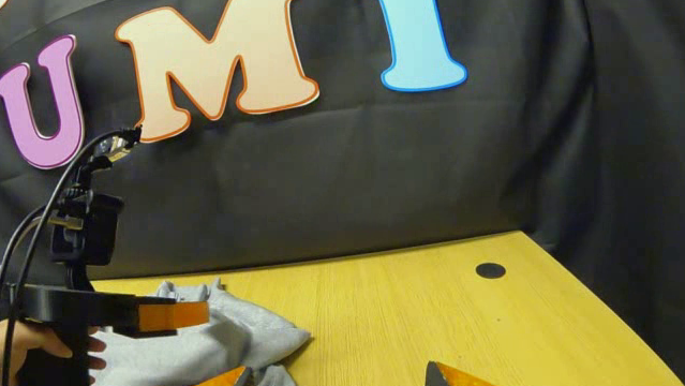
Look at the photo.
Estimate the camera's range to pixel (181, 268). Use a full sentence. The depth of pixel (181, 268) is 69.8 centimeters.
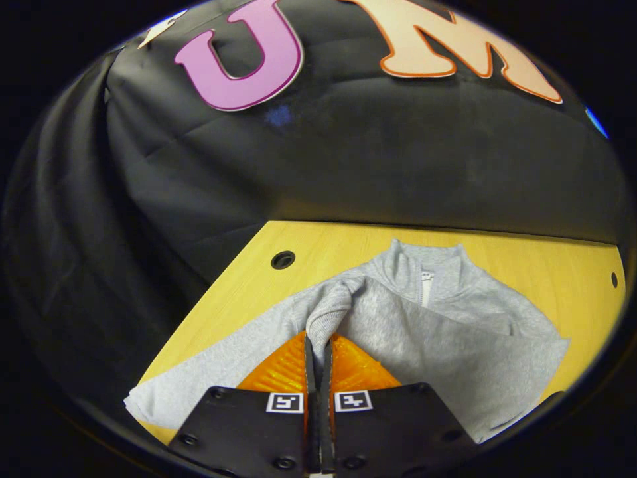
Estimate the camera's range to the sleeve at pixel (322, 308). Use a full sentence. The depth of the sleeve at pixel (322, 308) is 14.4 centimeters.
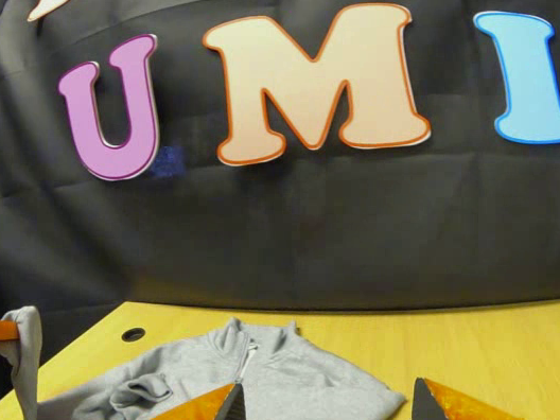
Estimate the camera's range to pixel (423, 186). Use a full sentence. The depth of pixel (423, 186) is 54.9 centimeters.
